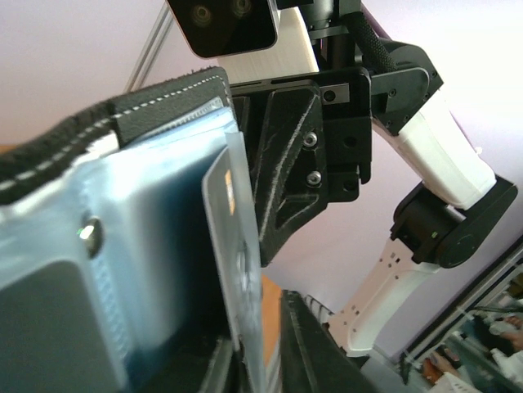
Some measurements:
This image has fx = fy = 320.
**So, are my fingers currently left of the card holder at pixel (123, 279)? Return a boolean.**
false

**As seen from the wrist camera, should the sleeves at pixel (156, 246) be pushed left or right so that it lines up with the gripper?**
right

**Which vertical direction in image space decreases the gripper's distance from the card holder at pixel (123, 279)?**
up

